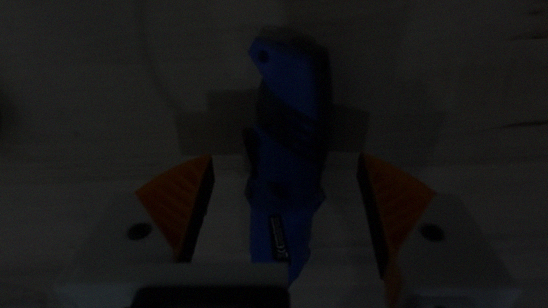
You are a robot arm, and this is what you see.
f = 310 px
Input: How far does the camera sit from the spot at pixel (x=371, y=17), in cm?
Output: 18.2 cm.
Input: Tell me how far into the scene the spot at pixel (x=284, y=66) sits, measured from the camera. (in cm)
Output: 16.2 cm.
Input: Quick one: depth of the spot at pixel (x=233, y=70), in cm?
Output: 19.9 cm.
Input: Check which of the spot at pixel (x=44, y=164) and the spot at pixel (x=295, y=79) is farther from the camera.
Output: The spot at pixel (x=44, y=164).
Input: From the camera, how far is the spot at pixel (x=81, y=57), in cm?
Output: 19.4 cm.
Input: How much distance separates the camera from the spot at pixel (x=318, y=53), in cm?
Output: 16.5 cm.
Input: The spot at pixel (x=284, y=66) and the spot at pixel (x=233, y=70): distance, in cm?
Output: 4.9 cm.
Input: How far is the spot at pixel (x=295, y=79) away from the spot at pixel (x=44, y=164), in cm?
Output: 20.5 cm.
